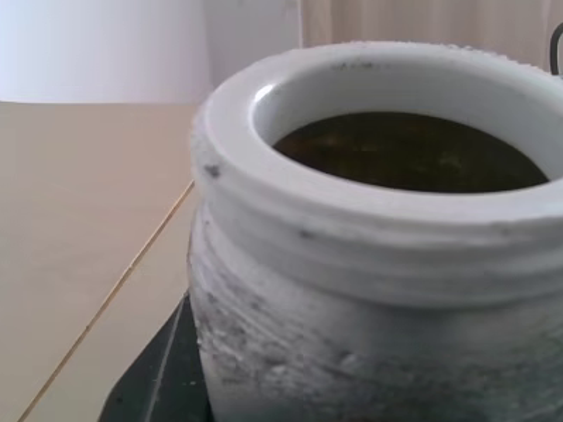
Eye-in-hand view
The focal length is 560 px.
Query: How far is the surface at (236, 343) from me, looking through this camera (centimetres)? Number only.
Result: 5.6
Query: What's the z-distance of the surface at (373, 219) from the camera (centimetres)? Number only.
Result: 5.1
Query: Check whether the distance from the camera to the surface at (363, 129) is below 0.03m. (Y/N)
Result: N
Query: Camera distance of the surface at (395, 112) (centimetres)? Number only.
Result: 6.6
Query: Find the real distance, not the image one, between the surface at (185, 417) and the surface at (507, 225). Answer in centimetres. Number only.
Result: 3.9
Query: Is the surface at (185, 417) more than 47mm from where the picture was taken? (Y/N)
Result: Y
